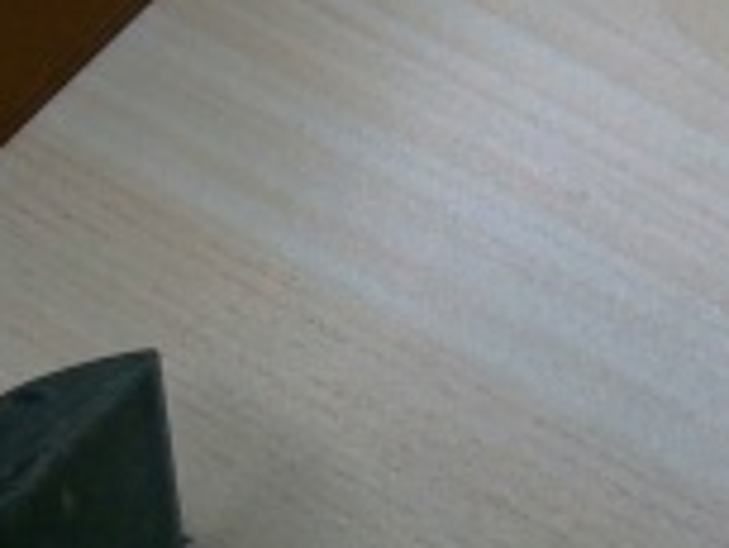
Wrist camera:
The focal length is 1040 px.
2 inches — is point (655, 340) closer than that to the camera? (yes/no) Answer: no
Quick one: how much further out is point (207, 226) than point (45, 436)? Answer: Estimated 1.9 inches.
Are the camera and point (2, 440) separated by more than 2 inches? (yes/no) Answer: yes
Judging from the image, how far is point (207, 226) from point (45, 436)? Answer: I'd say 2.0 inches.
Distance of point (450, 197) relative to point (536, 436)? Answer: Roughly 1.2 inches in a straight line.
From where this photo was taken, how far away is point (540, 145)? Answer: Estimated at 4.6 inches.
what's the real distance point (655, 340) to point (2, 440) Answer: Estimated: 2.4 inches.
